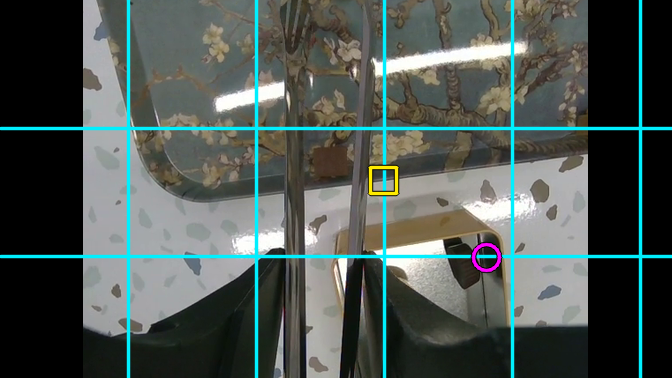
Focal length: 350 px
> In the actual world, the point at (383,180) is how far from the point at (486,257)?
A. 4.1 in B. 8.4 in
A
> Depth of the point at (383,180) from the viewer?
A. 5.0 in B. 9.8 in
B
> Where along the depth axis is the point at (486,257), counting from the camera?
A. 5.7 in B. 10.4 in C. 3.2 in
B
